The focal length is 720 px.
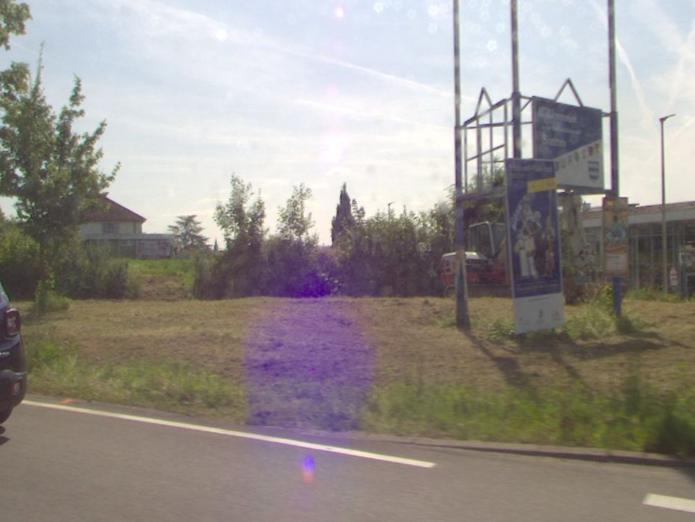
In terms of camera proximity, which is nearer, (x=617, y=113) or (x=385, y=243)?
(x=617, y=113)

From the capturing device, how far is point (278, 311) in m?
17.1

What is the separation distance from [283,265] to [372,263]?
11.9ft

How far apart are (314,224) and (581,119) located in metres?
16.1

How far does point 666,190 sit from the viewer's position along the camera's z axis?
88.4ft

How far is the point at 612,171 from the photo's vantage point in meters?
15.1

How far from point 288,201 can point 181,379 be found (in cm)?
2144

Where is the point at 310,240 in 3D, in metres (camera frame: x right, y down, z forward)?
(-1.51, -0.78, 28.82)

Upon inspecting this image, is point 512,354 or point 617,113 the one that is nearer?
point 512,354

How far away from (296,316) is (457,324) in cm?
360

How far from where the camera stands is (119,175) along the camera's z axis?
19996 millimetres

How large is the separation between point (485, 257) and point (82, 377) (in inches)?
636

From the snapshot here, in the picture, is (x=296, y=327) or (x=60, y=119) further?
(x=60, y=119)

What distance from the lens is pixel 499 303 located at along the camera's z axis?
18961 millimetres

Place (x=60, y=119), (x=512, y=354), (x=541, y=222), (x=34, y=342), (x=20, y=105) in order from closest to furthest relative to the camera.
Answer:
(x=34, y=342) → (x=512, y=354) → (x=541, y=222) → (x=20, y=105) → (x=60, y=119)

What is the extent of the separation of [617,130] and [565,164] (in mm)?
1957

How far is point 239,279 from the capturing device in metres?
28.8

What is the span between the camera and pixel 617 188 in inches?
597

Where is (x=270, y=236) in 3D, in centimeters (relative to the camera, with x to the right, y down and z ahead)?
(-316, -98, 2934)

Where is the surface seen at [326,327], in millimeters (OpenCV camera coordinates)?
(-449, 1370, 15404)

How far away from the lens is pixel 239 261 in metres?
29.0

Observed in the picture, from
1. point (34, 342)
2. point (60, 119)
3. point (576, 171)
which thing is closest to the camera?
point (34, 342)

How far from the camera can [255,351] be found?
37.6 ft
